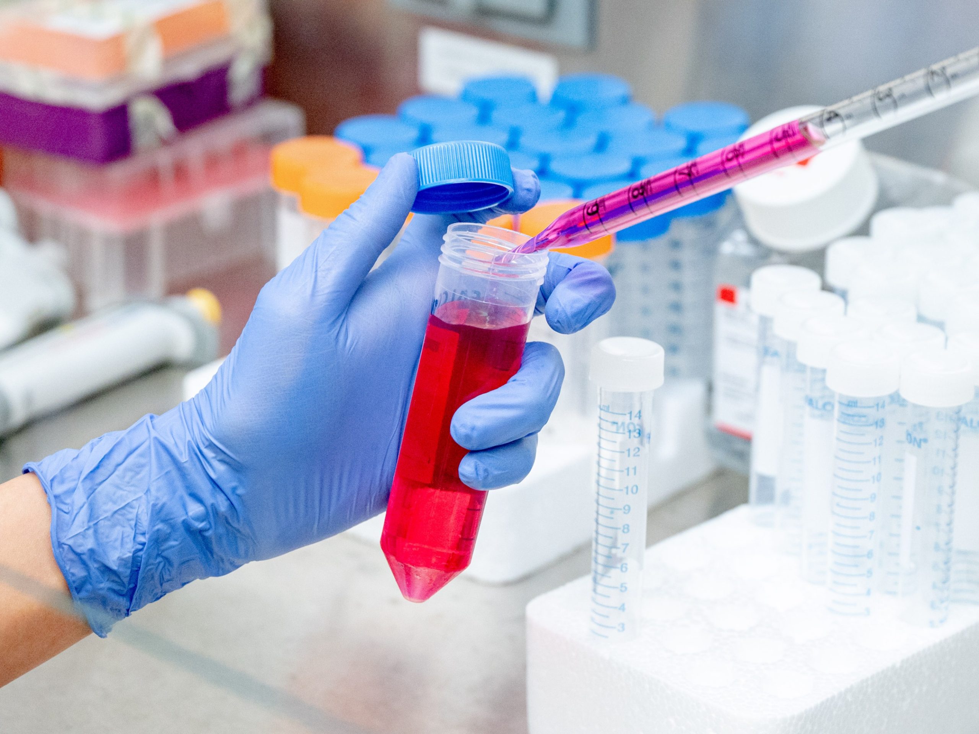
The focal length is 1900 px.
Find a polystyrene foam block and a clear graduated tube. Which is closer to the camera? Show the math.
Polystyrene foam block: at (570, 488), depth ≈ 70.9 cm
Clear graduated tube: at (439, 390), depth ≈ 56.5 cm
Depths: 56.5 < 70.9
Answer: clear graduated tube
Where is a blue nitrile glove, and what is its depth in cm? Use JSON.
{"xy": [299, 414], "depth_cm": 57.9}
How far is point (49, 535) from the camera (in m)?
0.59
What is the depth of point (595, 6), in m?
0.85
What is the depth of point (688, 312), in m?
0.77
